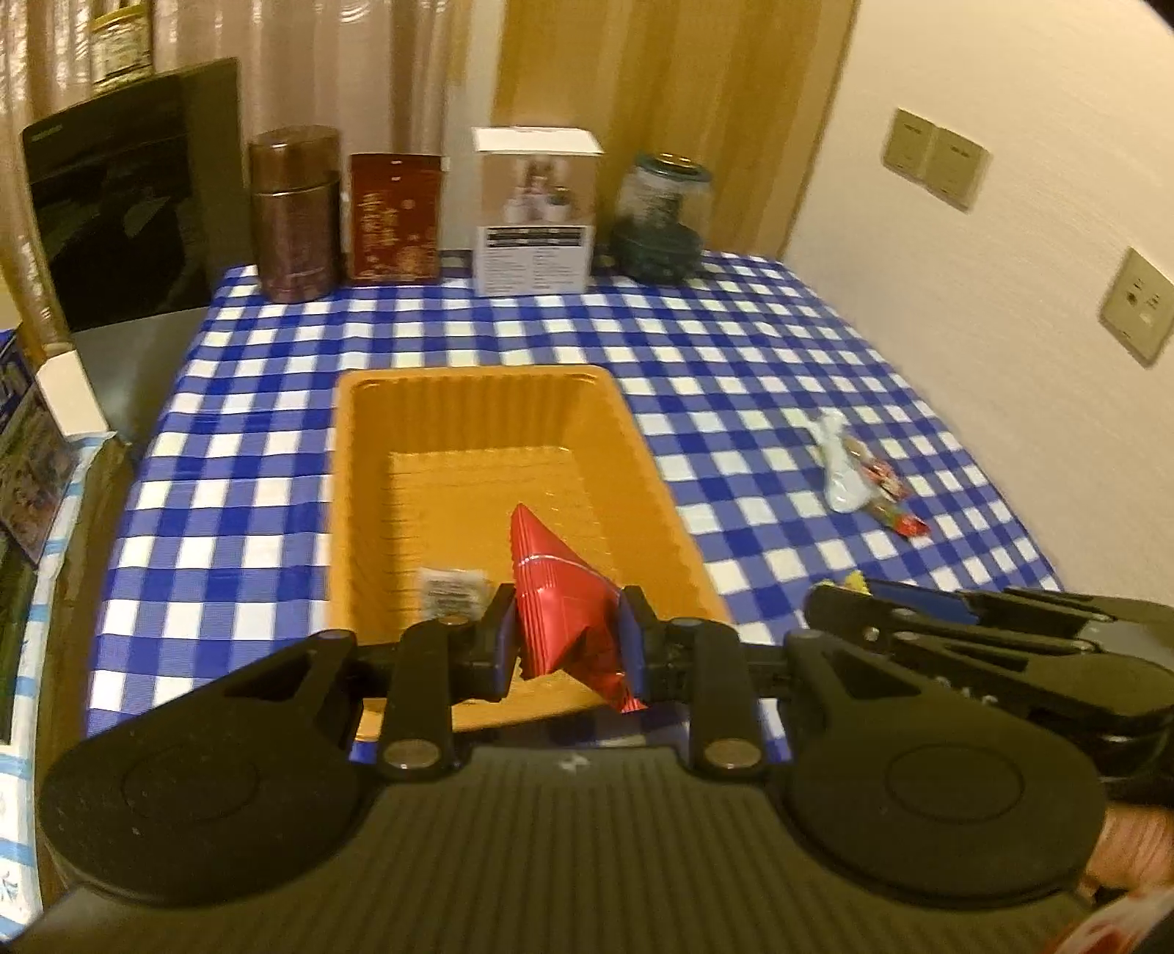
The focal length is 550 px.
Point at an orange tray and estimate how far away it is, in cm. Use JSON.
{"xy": [438, 452], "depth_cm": 43.0}
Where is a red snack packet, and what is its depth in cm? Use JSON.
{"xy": [569, 601], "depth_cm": 13.9}
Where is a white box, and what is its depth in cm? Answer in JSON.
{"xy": [536, 220], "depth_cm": 56.1}
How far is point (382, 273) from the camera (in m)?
0.591
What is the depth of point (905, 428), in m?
0.552
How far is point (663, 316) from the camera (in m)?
0.634
